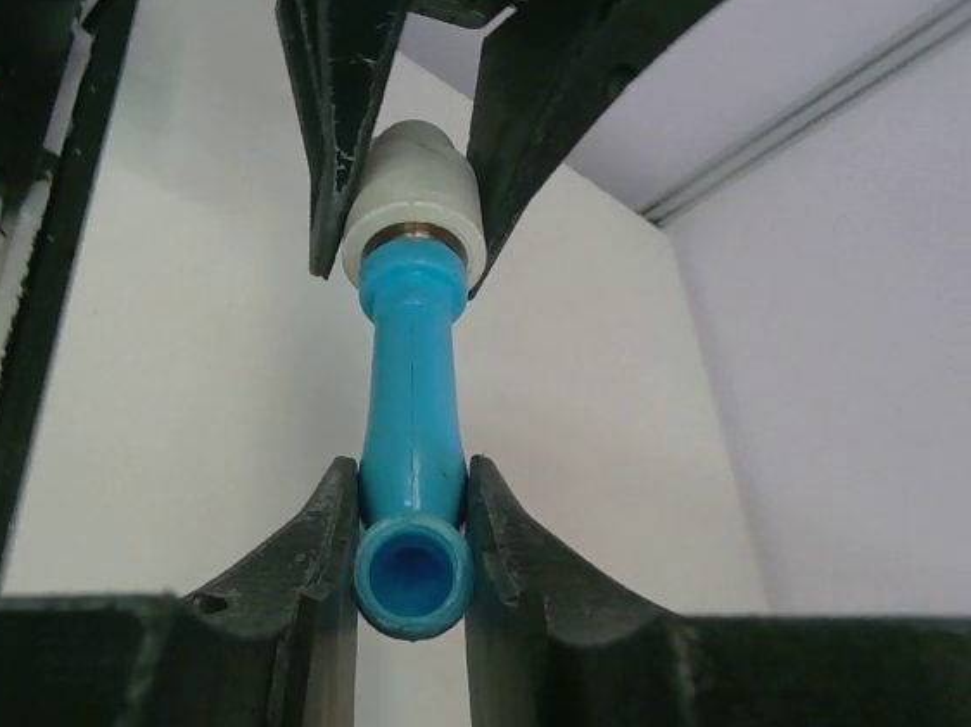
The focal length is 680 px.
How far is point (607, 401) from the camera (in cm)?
66.6
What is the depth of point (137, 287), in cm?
38.3
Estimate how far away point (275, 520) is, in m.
0.381
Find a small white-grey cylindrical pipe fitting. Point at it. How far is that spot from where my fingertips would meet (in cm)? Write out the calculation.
Where the fingertips would meet: pixel (415, 472), depth ≈ 14.9 cm
Small white-grey cylindrical pipe fitting: pixel (415, 182), depth ≈ 17.1 cm
Forward = object depth - fingertip depth = 17.1 - 14.9 = 2.2 cm
Right of the fingertips ≈ 0.0 cm
Down from the fingertips ≈ -7.1 cm
Straight-line distance = sqrt(forward^2 + right^2 + down^2) = sqrt(2.2^2 + 0.0^2 + (-7.1)^2) = 7.4 cm
